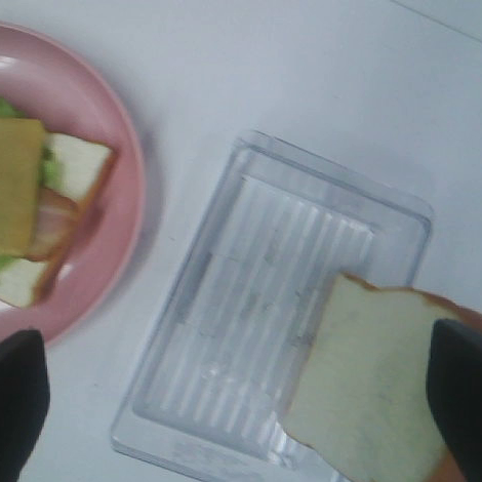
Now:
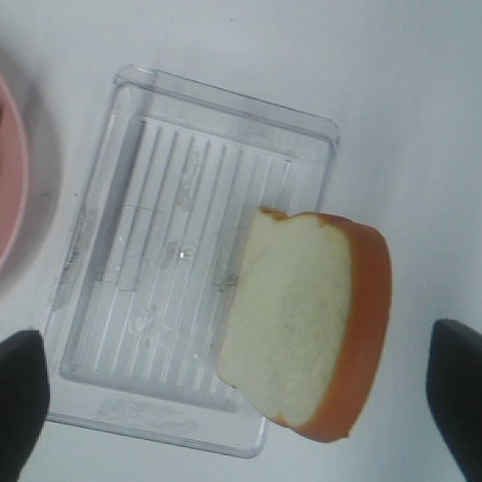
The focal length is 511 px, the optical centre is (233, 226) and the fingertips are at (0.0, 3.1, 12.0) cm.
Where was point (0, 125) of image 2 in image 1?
[115, 168]
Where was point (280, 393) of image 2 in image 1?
[373, 461]
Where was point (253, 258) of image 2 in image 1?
[336, 322]
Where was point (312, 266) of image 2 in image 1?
[416, 342]
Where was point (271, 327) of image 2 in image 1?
[361, 394]
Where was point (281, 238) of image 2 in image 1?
[373, 308]
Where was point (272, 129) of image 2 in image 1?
[367, 202]
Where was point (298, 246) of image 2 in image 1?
[398, 320]
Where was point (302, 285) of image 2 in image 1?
[402, 358]
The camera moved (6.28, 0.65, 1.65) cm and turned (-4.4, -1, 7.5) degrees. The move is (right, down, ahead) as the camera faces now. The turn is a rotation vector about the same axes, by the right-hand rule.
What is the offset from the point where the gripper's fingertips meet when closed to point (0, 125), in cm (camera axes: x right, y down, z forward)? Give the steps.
In image 1: (115, 168)
Lens distortion: small
Without the rotation = (115, 168) rotated by (4.4, 1, -7.5) degrees = (114, 144)
Parallax in x = 114 − 0 = 114 px
Pixels from centre = 114 − 233 = -119 px
Depth = (focal length × move right − pixels from centre × move ahead) ÷ parallax = (511 × 6.28 − (-119) × 1.65) ÷ 114 = (3209.08 − (-196.35)) ÷ 114 = 3405.43 ÷ 114 = 29.9 cm
Right of the camera = (x − centre x) × depth ÷ focal length = (0 − 233) × 29.9 ÷ 511 = -13.6 cm
Down from the camera = (y − centre y) × depth ÷ focal length = (125 − 226) × 29.9 ÷ 511 = -5.9 cm
From the fingertips = (right, down, depth) − fingertips = (-13.6, -5.9, 29.9) − (0.0, 3.1, 12.0) = (-13.6, -9.0, 17.9) cm
Between the fingers? no
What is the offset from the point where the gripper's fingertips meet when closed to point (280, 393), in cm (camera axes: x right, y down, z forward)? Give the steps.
In image 1: (373, 461)
Lens distortion: small
Without the rotation = (373, 461) rotated by (4.4, 1, -7.5) degrees = (405, 396)
Parallax in x = 405 − 280 = 125 px
Pixels from centre = 405 − 233 = 172 px
Depth = (focal length × move right − pixels from centre × move ahead) ÷ parallax = (511 × 6.28 − 172 × 1.65) ÷ 125 = (3209.08 − 283.8) ÷ 125 = 2925.28 ÷ 125 = 23.4 cm
Right of the camera = (x − centre x) × depth ÷ focal length = (280 − 233) × 23.4 ÷ 511 = 2.2 cm
Down from the camera = (y − centre y) × depth ÷ focal length = (393 − 226) × 23.4 ÷ 511 = 7.6 cm
From the fingertips = (right, down, depth) − fingertips = (2.2, 7.6, 23.4) − (0.0, 3.1, 12.0) = (2.2, 4.5, 11.4) cm
Between the fingers? no
